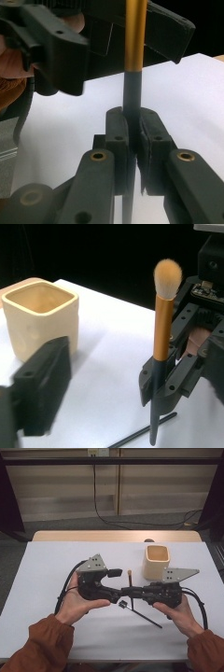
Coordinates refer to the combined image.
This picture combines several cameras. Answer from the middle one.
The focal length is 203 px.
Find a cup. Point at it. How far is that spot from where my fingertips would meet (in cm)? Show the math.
Where the fingertips would meet: pixel (137, 348), depth ≈ 11.2 cm
Cup: pixel (39, 319), depth ≈ 24.9 cm
Ahead = object depth − fingertip depth = 24.9 − 11.2 = 13.7 cm
Right of the fingertips ≈ -10.7 cm
Down from the fingertips ≈ -2.7 cm
Distance = √(ahead² + right² + down²) = √(13.7² + (-10.7)² + (-2.7)²) = 17.6 cm
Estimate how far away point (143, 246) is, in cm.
88.0
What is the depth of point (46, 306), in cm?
33.6
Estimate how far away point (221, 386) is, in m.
0.08
